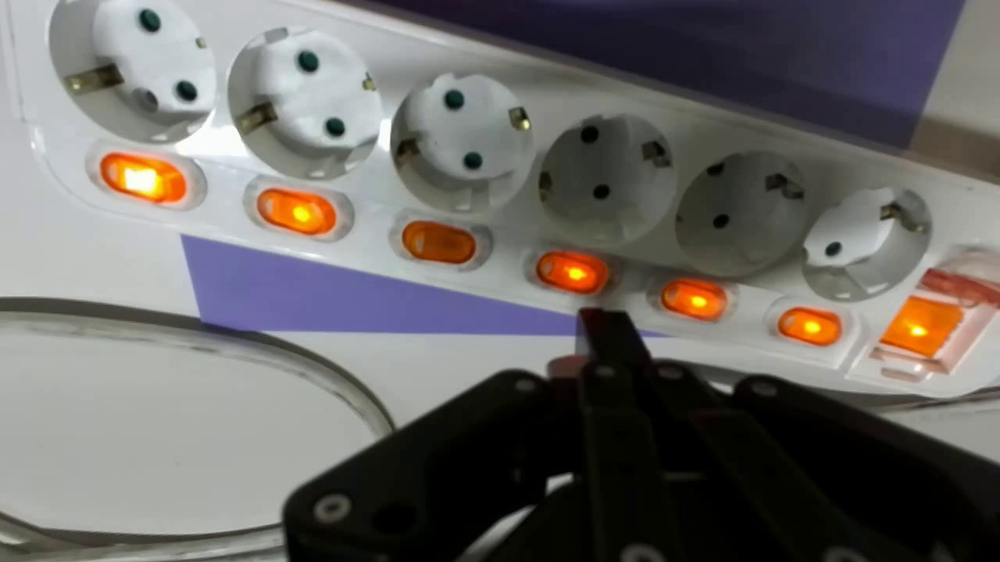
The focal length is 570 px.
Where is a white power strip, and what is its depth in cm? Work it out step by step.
Position in the image: (699, 217)
Endpoints: (476, 294), (531, 57)
Apparent span = √((531 - 476)² + (294 - 57)²) = 243 px
Actual span ≈ 7.3 cm
Distance = focal length · actual span / apparent span = 570 · 7.3 / 243 = 17.1 cm
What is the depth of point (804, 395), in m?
0.119
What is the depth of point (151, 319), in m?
0.224
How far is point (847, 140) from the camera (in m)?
0.163
